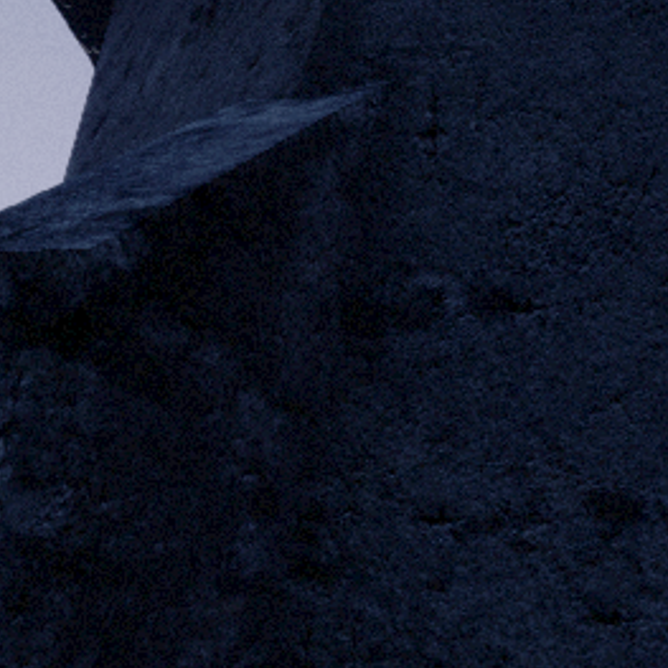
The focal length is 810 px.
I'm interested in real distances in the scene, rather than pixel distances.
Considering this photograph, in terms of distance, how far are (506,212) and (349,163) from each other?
0.53 metres

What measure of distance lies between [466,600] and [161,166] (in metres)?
1.55

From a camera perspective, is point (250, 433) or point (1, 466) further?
point (250, 433)

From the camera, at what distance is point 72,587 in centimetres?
169

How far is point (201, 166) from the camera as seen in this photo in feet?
7.25

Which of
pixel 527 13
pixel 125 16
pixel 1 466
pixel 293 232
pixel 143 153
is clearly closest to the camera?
pixel 1 466

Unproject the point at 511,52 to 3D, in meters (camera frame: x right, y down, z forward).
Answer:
(0.57, -0.91, 2.88)

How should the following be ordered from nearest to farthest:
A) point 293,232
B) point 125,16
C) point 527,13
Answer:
1. point 293,232
2. point 527,13
3. point 125,16

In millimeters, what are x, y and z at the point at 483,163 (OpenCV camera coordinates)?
(475, -534, 2779)

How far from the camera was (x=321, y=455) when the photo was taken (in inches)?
100

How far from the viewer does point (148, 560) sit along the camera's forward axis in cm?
190

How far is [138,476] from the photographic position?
6.08 feet

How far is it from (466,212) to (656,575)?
1265mm

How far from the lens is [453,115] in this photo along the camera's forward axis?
283cm

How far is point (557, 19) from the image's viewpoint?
9.51 feet

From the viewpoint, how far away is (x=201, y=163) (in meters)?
2.24

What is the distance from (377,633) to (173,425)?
964mm

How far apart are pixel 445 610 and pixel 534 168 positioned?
4.71ft

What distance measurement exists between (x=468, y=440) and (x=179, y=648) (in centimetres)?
108

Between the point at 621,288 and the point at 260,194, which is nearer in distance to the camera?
the point at 260,194

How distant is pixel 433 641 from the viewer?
238 centimetres

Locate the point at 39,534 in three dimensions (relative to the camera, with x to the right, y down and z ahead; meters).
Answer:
(-0.61, 0.42, 1.61)
